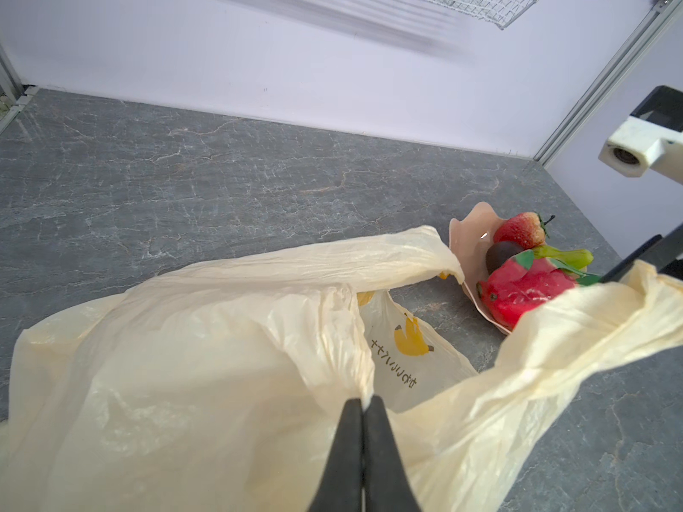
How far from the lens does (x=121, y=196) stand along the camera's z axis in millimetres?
404

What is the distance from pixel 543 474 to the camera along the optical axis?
31.5 cm

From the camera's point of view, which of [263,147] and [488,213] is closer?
[488,213]

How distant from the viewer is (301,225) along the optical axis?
446 mm

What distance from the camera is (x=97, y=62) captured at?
1.640 feet

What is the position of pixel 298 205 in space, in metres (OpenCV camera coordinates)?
(-0.068, -0.077, 0.471)

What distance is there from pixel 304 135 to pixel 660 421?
28.50 inches

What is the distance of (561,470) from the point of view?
0.322 metres

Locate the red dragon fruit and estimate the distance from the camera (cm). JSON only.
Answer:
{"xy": [523, 288], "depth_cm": 34.9}

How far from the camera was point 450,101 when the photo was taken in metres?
0.658

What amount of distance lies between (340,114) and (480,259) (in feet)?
1.350

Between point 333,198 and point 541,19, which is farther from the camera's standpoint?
point 541,19

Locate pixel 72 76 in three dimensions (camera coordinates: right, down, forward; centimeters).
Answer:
(-45.3, -28.3, 50.7)

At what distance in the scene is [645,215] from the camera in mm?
605

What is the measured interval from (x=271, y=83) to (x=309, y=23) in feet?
0.394

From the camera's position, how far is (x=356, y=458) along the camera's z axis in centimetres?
6.9

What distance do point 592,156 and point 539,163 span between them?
117 mm

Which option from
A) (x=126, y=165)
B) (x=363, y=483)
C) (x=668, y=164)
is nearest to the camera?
(x=363, y=483)

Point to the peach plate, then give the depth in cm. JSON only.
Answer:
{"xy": [469, 235], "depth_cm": 46.5}
